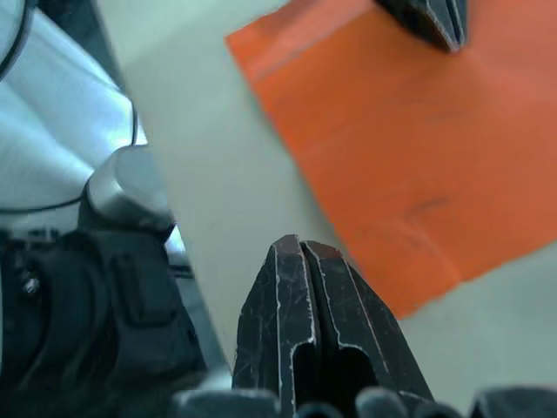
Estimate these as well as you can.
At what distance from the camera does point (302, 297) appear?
6.3 cm.
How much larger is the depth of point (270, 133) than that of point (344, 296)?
7.6 cm.
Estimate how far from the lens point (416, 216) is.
10.5 cm.
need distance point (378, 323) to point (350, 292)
0.8 cm.
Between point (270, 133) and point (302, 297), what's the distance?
9.1 cm.
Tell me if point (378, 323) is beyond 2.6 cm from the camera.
Yes.
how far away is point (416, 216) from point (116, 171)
23.4 cm.
